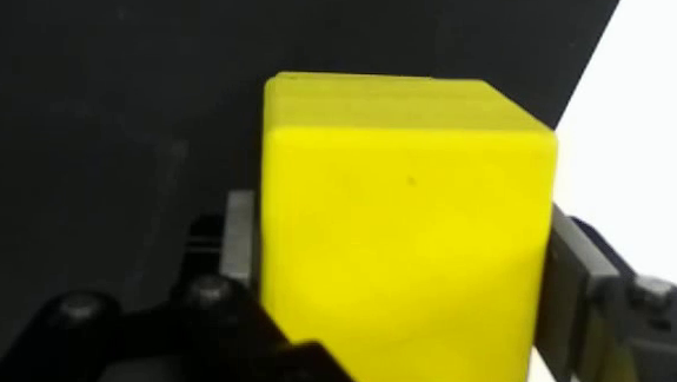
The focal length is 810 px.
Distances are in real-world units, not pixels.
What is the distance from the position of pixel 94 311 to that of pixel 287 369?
33mm

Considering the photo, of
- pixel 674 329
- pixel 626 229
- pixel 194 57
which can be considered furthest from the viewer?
pixel 626 229

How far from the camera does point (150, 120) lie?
248 mm

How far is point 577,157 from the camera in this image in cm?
26.4

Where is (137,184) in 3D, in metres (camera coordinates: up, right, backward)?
(0.002, -0.065, -0.254)

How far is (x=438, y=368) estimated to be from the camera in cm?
15.9

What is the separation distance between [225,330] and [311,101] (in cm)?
6.3

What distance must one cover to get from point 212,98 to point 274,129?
11.1 cm

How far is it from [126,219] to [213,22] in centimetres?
7.0

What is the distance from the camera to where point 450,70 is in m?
0.251

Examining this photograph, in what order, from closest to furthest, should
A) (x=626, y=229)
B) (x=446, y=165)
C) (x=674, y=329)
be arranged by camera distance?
1. (x=674, y=329)
2. (x=446, y=165)
3. (x=626, y=229)

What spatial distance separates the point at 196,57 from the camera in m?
0.243

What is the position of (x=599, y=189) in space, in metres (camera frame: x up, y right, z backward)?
(0.001, 0.081, -0.269)

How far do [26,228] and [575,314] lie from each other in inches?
7.10

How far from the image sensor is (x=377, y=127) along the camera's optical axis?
144 mm

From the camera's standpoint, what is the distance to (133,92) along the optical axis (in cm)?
24.4

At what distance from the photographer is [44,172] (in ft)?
0.819

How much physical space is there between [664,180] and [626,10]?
0.056 m

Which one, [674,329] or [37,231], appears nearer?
[674,329]

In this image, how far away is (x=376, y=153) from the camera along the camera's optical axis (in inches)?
5.64

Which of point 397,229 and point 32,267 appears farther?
point 32,267

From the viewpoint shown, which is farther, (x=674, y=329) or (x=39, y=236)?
(x=39, y=236)

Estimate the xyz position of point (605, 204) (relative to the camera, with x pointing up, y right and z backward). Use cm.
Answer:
(-0.4, 8.3, -27.0)
